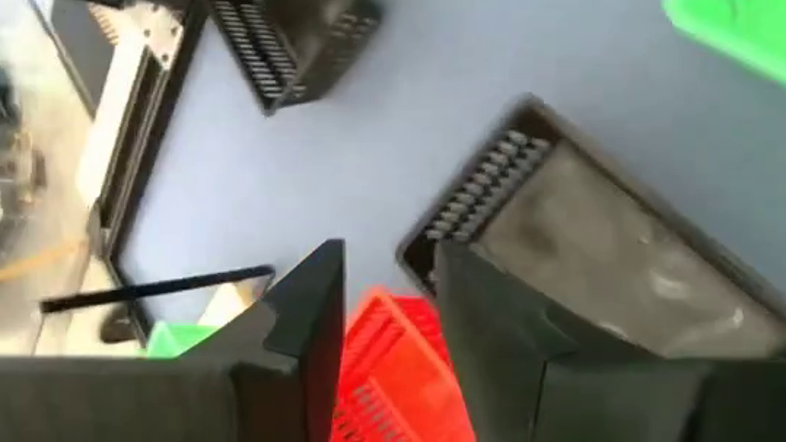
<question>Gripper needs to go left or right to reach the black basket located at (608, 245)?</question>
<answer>right</answer>
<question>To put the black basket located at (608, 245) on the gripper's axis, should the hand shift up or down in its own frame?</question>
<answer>down</answer>
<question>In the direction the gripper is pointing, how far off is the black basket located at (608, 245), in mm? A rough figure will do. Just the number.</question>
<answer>115</answer>
